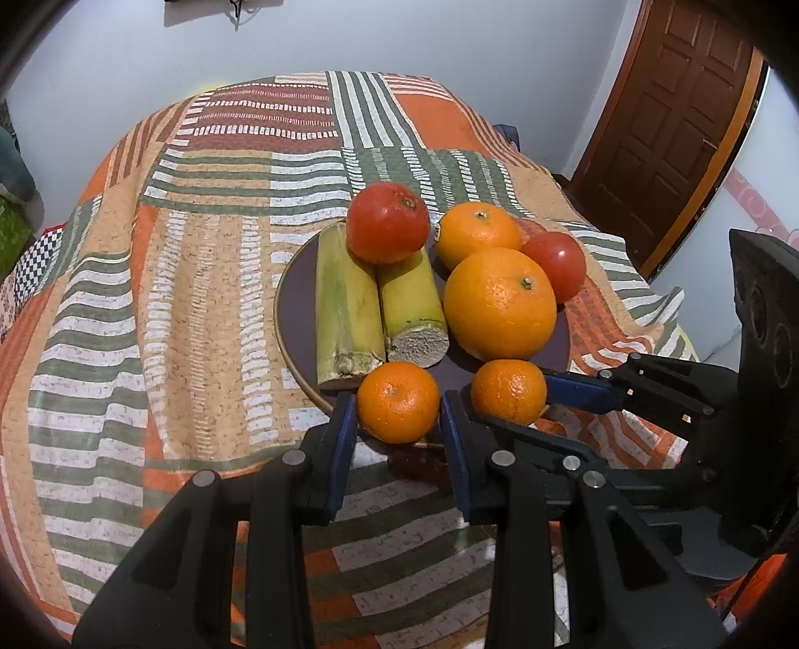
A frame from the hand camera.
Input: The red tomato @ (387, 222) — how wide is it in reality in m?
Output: 0.044 m
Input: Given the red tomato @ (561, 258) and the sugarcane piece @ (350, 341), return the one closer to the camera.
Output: the sugarcane piece
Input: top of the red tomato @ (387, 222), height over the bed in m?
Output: 0.066 m
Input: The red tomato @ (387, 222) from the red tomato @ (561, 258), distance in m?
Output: 0.113 m
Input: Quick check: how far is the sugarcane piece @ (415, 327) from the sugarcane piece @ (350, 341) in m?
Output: 0.036 m
